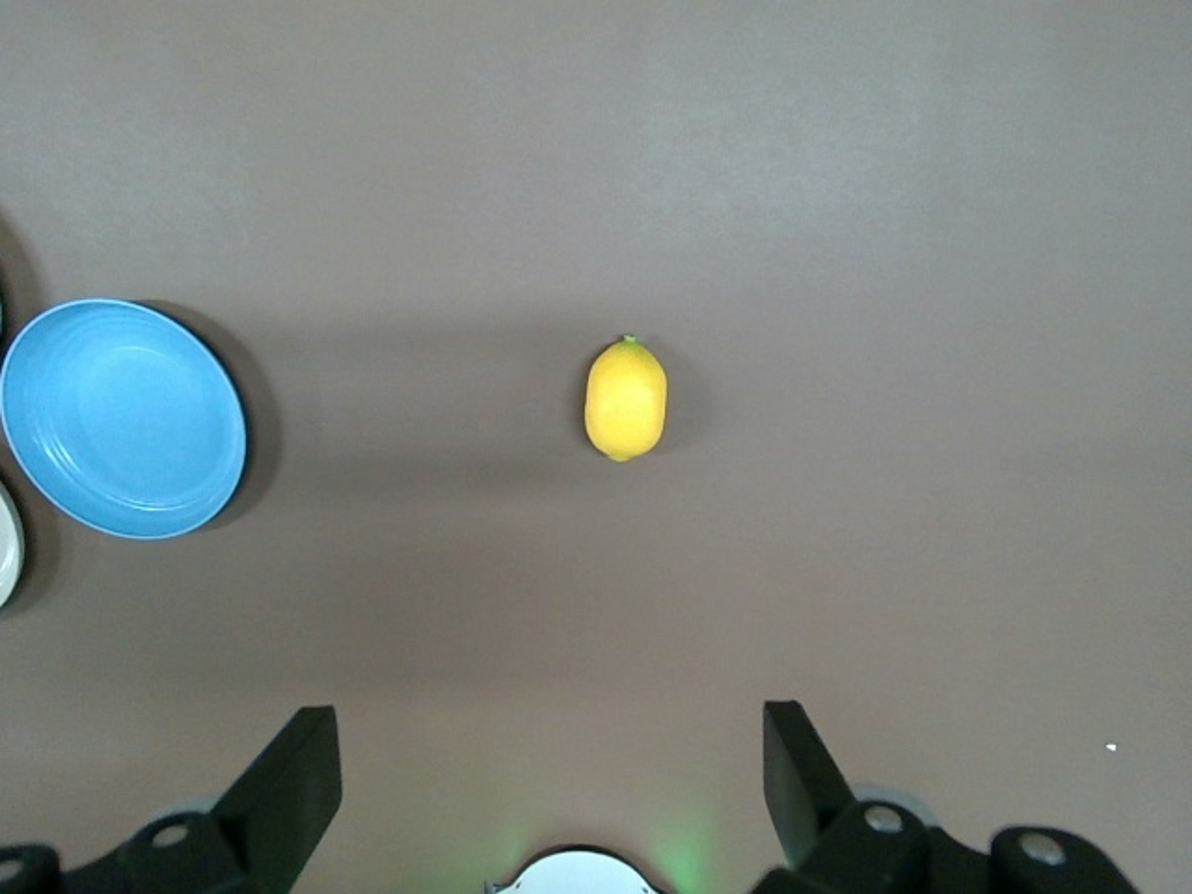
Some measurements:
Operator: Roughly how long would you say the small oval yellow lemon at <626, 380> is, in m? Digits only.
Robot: 0.09
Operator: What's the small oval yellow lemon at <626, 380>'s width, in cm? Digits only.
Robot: 6
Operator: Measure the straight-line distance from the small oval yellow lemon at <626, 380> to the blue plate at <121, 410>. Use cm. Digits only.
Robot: 42
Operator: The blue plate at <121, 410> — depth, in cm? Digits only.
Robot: 59
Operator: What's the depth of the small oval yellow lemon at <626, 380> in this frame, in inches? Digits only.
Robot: 20
